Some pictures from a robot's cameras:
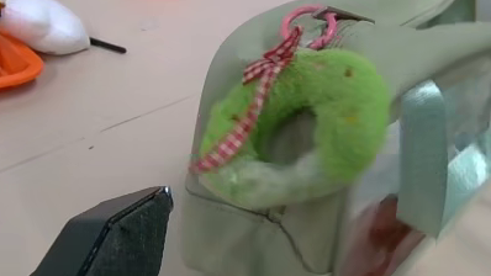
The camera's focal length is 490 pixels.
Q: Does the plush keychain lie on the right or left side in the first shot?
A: Right.
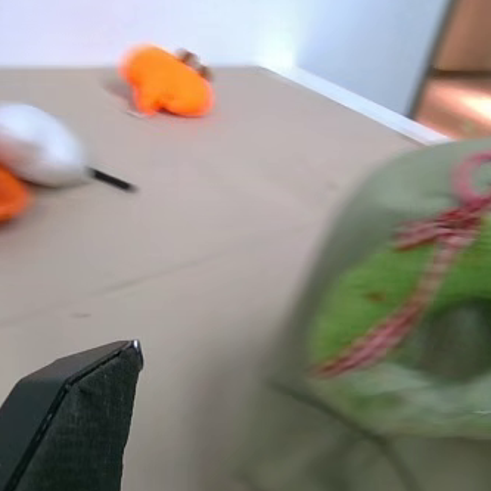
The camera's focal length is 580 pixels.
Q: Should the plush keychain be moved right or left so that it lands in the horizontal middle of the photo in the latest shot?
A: Right.
